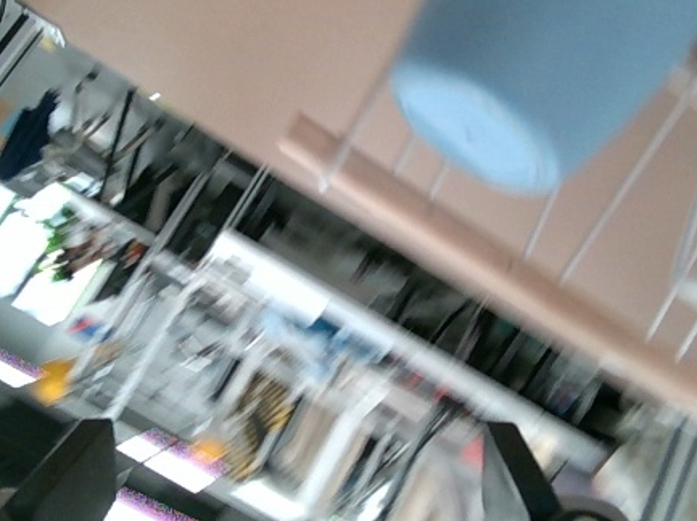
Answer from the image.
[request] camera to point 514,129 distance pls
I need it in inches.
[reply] 5.7
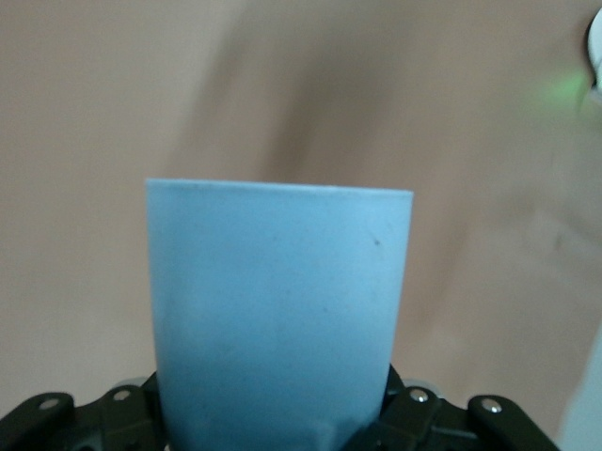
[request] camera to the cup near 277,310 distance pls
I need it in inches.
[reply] 3.3
